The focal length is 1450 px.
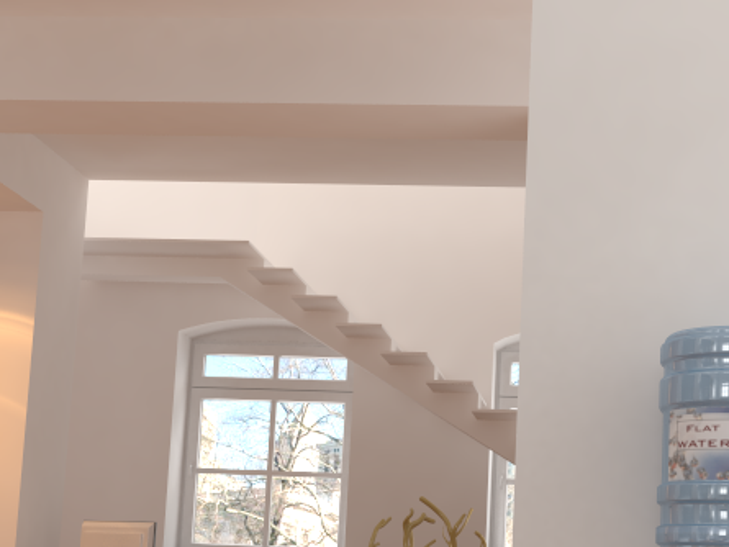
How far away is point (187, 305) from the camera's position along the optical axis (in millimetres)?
10687

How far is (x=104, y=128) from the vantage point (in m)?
7.21

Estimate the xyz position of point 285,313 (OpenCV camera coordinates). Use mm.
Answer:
(-525, 274, 9857)

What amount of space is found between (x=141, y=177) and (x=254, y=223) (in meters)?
1.36

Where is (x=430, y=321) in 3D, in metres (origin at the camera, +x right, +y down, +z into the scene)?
(0.47, 0.35, 10.37)

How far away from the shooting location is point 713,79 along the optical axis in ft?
12.6

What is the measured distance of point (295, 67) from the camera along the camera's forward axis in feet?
21.9

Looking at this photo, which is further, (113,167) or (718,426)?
(113,167)

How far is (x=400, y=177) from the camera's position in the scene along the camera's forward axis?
9.18 m

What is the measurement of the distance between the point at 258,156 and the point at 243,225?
188cm

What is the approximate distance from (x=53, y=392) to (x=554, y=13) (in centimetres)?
585

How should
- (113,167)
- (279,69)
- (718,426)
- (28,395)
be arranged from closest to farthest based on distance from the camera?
(718,426)
(279,69)
(28,395)
(113,167)

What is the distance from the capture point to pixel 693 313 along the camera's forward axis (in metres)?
3.73

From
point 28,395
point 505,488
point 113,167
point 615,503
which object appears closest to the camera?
point 615,503

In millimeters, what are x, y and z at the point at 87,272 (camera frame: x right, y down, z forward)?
(-1886, 3, 10138)

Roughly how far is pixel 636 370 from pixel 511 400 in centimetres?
682

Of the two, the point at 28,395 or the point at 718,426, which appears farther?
the point at 28,395

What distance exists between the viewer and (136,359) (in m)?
10.7

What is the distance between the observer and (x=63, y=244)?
9.24 metres

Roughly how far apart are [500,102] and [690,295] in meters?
2.89

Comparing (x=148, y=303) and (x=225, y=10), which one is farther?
(x=148, y=303)

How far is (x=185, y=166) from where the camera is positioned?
9231 mm

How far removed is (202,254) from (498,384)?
2.35 meters
